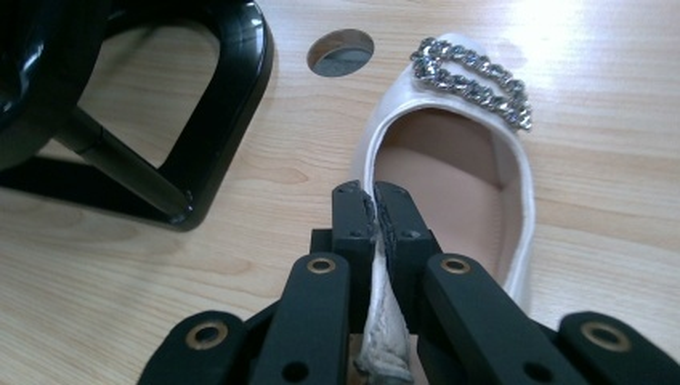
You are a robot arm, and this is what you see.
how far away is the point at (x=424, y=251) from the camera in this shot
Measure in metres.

approx. 0.08 metres

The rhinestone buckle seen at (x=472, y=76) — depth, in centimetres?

approx. 15 centimetres

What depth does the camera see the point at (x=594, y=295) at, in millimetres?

approx. 147 millimetres

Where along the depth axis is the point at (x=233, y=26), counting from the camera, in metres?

approx. 0.28 metres

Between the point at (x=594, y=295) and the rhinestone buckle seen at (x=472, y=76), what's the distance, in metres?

approx. 0.11 metres

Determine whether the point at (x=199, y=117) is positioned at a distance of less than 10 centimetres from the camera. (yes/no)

no

